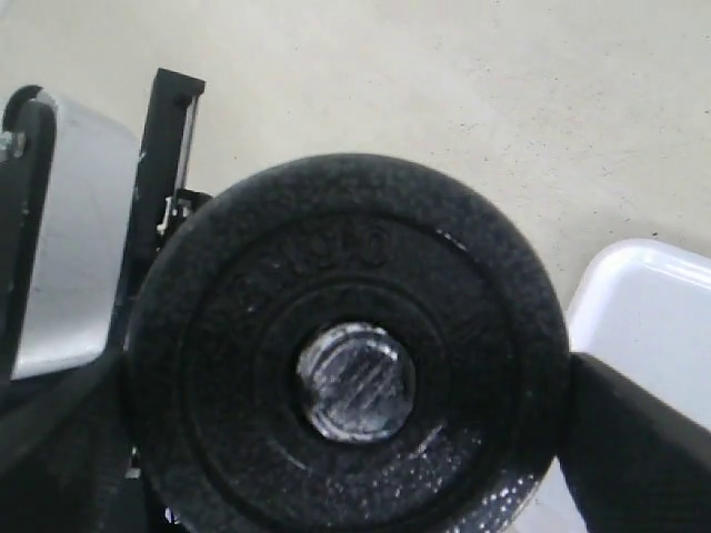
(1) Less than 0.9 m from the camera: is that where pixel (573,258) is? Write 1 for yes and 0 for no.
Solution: 1
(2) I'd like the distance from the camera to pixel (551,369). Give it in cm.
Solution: Its depth is about 10.1 cm.
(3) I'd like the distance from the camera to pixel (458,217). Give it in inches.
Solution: Roughly 3.9 in.
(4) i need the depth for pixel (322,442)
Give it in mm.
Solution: Close to 80 mm.
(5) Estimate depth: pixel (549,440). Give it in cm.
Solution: About 10.1 cm from the camera.
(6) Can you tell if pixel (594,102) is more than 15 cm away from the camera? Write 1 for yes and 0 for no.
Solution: 1
